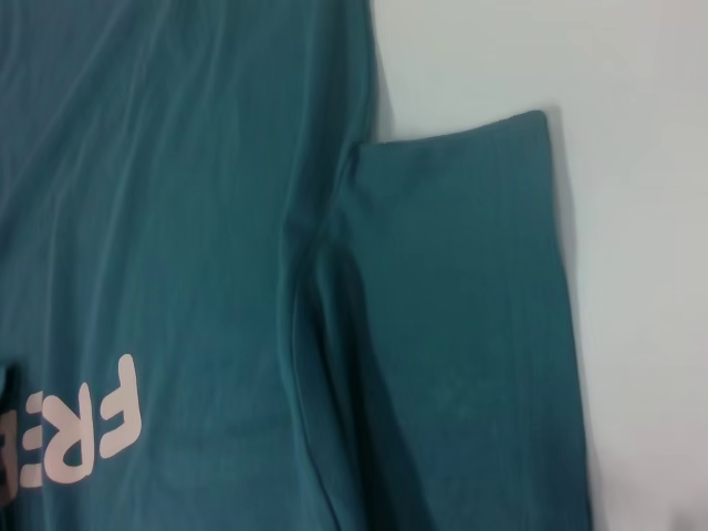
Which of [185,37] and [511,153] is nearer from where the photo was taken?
[511,153]

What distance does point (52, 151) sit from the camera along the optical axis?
0.447 metres

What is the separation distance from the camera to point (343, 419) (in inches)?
9.98

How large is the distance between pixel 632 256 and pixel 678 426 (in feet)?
0.174

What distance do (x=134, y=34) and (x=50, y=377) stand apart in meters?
0.214

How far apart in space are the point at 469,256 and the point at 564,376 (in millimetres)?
55

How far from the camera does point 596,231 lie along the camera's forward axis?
0.728ft

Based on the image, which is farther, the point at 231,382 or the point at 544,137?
the point at 231,382

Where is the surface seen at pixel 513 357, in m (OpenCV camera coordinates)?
(0.052, 0.030, 0.227)

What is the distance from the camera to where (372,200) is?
0.274 m

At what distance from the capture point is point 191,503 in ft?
0.963

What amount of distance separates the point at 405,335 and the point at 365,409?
0.032 m

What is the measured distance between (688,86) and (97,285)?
12.11 inches

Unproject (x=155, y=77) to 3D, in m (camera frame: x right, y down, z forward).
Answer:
(-0.120, -0.112, 0.395)

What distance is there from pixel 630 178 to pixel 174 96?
25.8cm

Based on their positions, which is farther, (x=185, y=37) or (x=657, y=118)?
(x=185, y=37)

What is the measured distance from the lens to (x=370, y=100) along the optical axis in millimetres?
292

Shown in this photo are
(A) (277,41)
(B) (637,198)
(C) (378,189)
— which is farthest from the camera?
(A) (277,41)

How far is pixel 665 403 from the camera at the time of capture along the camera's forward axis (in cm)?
19.9

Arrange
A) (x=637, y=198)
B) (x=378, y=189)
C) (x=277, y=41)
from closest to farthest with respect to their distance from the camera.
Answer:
(x=637, y=198)
(x=378, y=189)
(x=277, y=41)

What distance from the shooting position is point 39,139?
1.514ft

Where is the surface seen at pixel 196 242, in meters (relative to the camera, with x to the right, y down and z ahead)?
(-0.082, -0.013, 0.335)

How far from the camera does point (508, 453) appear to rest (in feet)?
0.726
